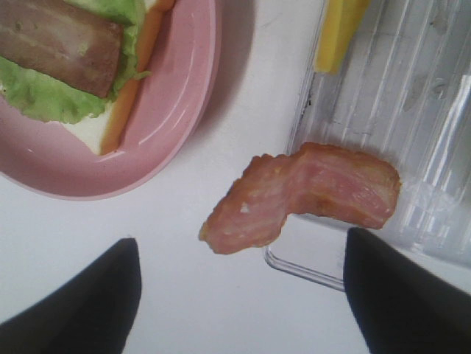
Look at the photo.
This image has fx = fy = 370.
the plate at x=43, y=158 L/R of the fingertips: left
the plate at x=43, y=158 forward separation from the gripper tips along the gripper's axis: 13 centimetres
